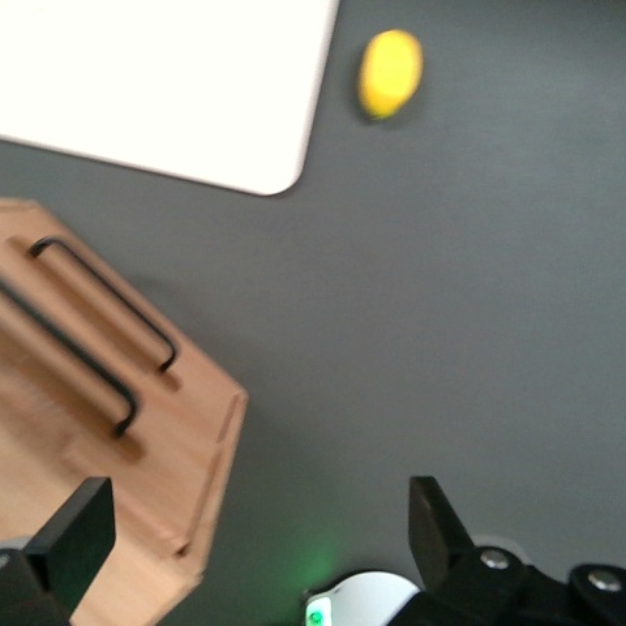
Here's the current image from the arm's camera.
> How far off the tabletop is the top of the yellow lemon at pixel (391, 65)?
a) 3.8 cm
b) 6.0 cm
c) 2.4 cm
a
